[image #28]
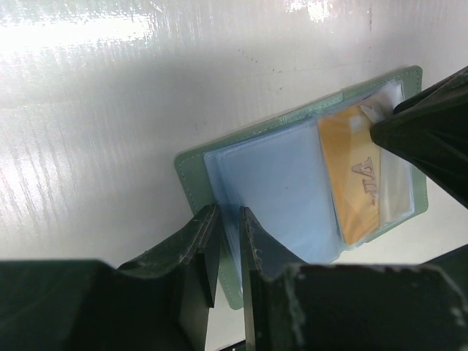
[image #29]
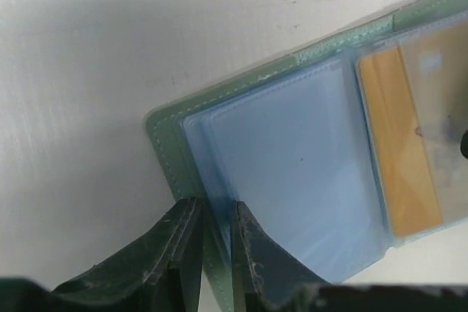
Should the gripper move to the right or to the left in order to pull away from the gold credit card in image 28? left
